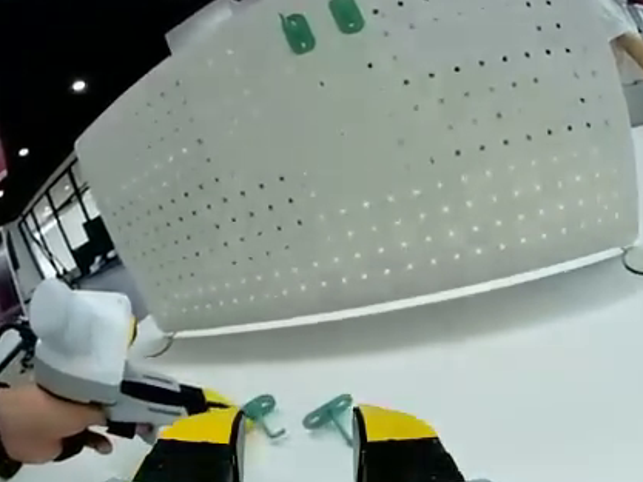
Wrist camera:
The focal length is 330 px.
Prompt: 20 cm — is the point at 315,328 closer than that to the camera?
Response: Nope

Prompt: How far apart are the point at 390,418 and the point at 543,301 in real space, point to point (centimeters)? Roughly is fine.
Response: 27 cm

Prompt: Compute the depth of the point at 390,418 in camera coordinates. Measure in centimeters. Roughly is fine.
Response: 9 cm

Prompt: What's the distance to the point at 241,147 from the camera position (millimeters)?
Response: 337 mm

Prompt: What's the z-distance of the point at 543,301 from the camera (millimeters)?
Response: 267 mm

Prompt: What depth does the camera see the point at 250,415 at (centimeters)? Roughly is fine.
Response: 26 cm

